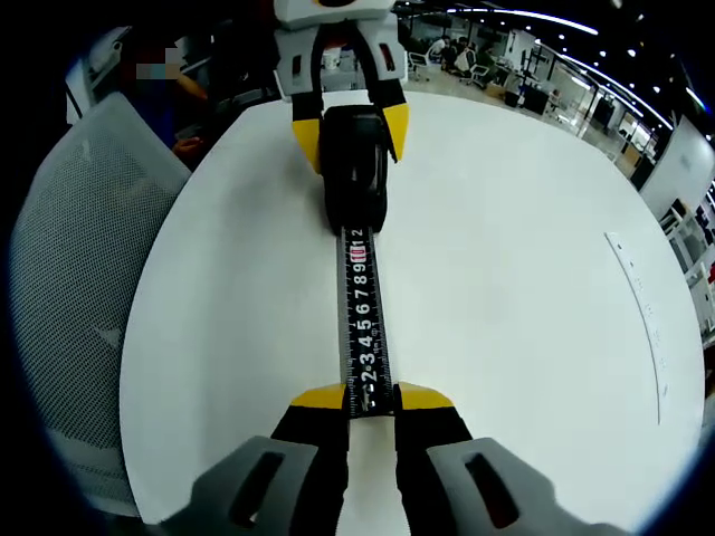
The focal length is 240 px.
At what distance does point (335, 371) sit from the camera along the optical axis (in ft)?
0.434

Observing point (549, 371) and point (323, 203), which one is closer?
point (549, 371)

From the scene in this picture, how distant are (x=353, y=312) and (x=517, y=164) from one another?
319 mm

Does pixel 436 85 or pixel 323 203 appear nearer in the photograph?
pixel 323 203

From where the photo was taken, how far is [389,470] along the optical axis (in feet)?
0.328

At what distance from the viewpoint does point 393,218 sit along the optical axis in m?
0.195

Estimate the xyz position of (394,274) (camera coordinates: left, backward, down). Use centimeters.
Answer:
(-2.1, -16.7, 0.0)

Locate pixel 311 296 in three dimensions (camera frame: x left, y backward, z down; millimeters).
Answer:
(37, -158, 15)

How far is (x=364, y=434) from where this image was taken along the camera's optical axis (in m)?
0.112

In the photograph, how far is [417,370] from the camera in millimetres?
133

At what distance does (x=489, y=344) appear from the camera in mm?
140

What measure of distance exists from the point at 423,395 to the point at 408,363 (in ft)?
0.153

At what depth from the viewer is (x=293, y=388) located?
126mm

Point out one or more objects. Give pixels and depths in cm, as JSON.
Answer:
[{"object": "black tape measure case", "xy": [354, 156], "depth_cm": 14.3}]

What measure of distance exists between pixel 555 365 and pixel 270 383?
0.668ft

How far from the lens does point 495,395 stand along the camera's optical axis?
0.121m

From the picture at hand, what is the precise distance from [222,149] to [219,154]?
1.9cm
